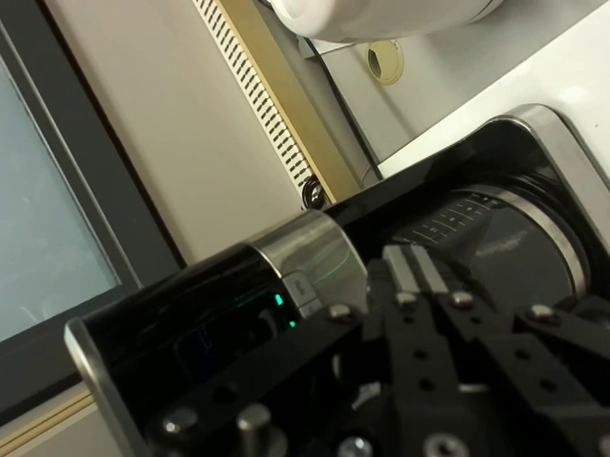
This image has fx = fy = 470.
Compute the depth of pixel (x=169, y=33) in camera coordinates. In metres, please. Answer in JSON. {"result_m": 0.690}
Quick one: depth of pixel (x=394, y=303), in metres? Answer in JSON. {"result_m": 0.127}
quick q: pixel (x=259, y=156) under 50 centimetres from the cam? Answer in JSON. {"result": false}
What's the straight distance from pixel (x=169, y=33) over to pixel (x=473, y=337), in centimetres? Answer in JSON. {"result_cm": 69.9}
